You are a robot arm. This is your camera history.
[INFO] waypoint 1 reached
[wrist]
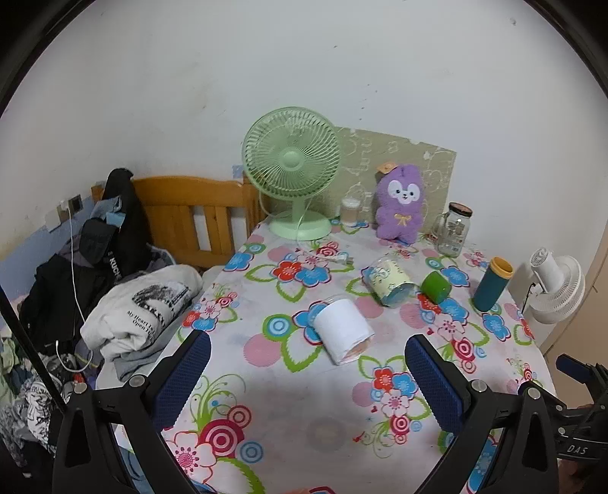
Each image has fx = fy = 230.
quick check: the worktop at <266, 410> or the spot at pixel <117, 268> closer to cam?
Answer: The worktop at <266, 410>.
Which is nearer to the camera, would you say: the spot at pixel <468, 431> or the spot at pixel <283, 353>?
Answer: The spot at pixel <468, 431>.
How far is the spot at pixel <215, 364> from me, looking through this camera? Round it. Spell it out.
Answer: Eleven inches.
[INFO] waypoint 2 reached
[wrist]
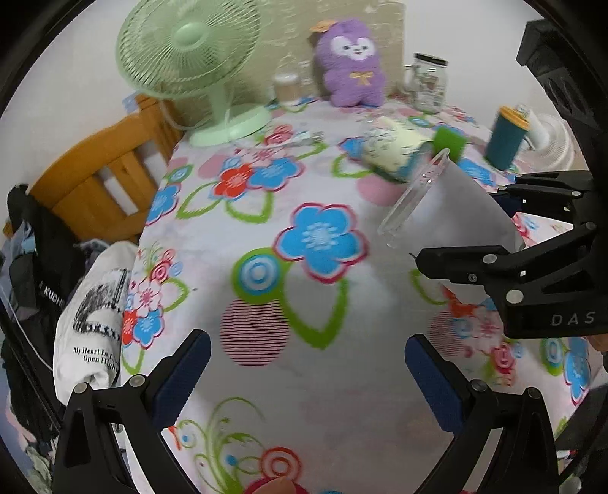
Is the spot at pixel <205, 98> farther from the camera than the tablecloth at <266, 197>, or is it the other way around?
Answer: The spot at pixel <205, 98>.
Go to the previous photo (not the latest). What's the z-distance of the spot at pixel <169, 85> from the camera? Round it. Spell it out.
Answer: Twenty-one inches.
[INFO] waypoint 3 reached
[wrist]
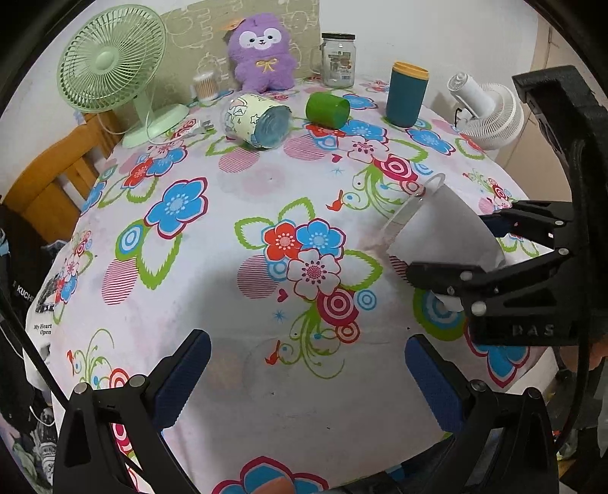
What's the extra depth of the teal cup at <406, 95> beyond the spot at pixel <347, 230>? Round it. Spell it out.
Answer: Two inches.
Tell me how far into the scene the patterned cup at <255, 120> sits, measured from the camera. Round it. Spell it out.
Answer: Nine inches.
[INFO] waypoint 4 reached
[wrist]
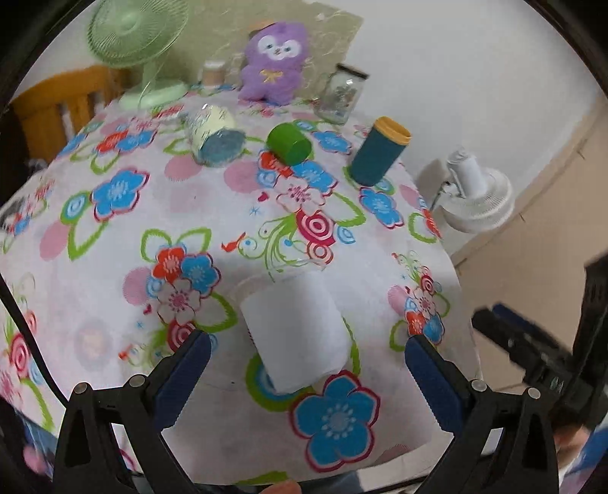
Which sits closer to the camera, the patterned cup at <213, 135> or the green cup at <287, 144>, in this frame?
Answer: The patterned cup.
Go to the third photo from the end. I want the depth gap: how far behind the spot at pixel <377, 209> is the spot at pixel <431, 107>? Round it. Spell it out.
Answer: Five inches.
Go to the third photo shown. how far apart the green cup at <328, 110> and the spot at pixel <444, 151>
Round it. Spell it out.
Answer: Seven inches.
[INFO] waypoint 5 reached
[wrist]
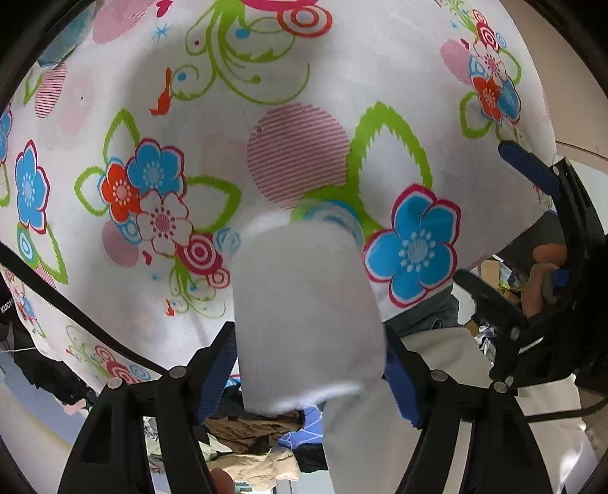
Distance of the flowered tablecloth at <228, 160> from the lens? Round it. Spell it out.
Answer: Four inches.
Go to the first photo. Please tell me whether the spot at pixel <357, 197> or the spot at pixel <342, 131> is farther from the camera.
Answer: The spot at pixel <357, 197>.
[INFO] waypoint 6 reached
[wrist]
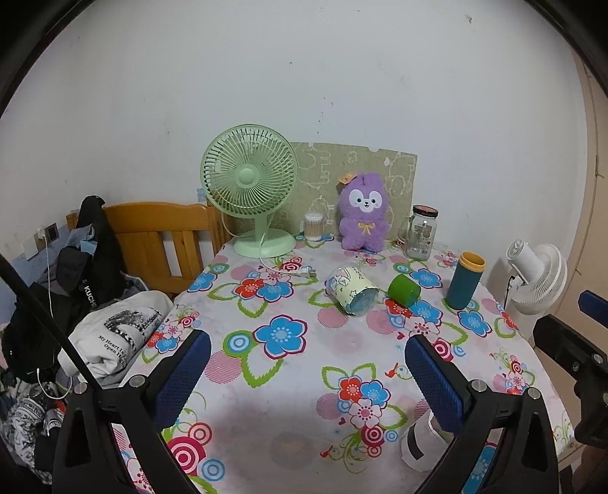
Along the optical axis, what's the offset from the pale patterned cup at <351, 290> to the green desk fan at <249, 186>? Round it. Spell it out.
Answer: Three inches.
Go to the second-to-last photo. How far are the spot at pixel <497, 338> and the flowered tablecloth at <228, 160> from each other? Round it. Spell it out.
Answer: Seven inches.
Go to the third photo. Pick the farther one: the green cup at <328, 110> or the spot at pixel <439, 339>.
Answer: The green cup at <328, 110>.
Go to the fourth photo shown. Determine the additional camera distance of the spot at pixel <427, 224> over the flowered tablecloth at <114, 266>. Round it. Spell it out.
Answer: Seven inches.
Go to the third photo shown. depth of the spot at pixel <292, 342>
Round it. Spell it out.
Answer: Six inches.
